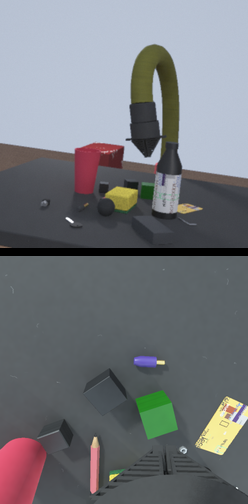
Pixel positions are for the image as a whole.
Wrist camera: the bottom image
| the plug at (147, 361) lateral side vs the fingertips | left |
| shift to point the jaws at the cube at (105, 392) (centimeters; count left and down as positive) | (5.6, -1.6) |
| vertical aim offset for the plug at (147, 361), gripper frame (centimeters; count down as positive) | -4.0 |
